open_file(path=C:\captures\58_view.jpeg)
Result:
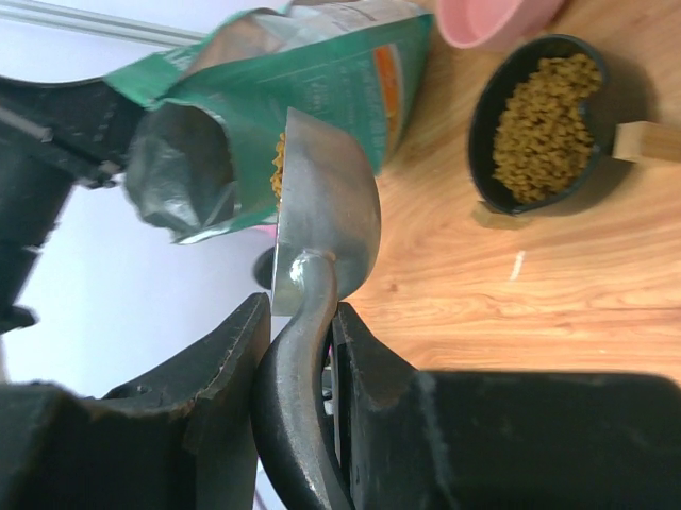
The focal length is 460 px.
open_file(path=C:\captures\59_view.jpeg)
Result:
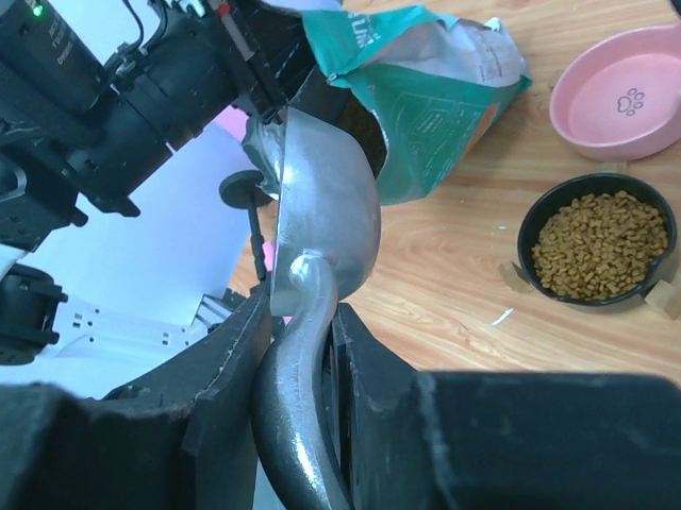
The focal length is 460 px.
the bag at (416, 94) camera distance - 38.5 cm
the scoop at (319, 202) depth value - 15.9 cm
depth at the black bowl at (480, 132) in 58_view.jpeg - 38.6 cm
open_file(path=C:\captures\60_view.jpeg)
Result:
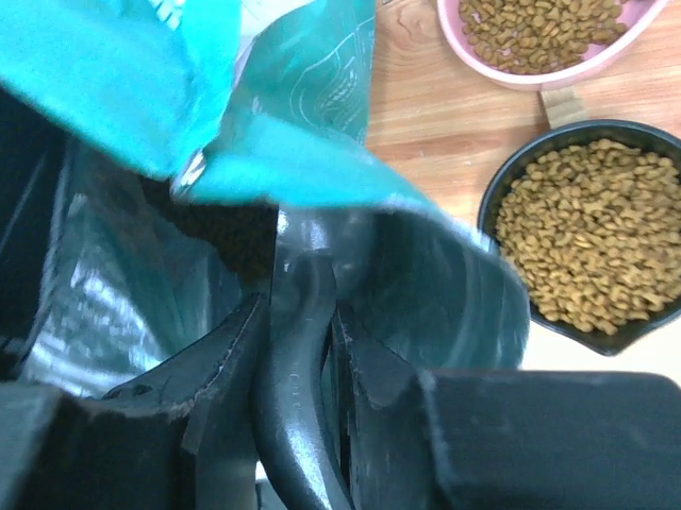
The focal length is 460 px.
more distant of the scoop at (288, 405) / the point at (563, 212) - the point at (563, 212)
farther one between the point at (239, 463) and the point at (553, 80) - the point at (553, 80)
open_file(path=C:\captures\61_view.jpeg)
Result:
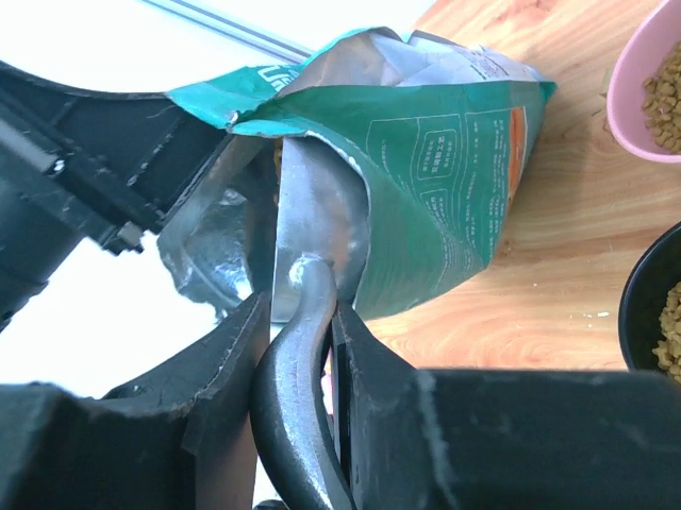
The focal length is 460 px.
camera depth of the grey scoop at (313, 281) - 14.2 cm
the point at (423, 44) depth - 33.4 cm
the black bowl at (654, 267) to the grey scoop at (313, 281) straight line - 22.9 cm
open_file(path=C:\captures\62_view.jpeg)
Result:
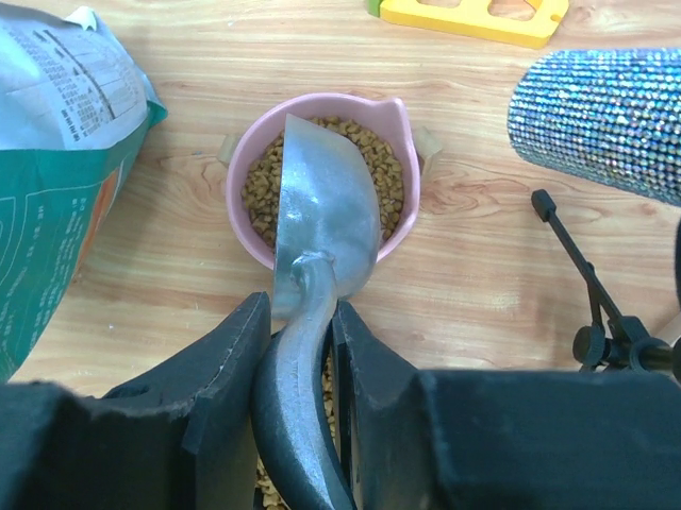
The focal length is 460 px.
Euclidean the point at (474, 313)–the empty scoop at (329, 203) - 19.9 cm
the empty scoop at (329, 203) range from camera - 16.3 cm
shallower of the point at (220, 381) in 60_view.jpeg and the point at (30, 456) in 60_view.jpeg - the point at (30, 456) in 60_view.jpeg
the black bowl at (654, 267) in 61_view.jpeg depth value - 27.1 cm
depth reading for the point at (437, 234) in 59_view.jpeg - 59.5 cm
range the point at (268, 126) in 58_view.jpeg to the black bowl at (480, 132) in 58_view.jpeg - 17.6 cm
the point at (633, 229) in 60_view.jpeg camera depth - 26.4 cm
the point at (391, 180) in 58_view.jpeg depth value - 60.8 cm
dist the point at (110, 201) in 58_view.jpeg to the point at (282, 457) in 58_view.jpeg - 87.2 cm
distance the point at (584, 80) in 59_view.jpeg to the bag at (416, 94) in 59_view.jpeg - 22.7 cm
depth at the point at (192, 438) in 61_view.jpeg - 6.2 cm
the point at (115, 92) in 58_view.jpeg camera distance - 30.9 cm
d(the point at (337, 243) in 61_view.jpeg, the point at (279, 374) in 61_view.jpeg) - 7.0 cm
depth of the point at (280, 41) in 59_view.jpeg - 29.9 cm
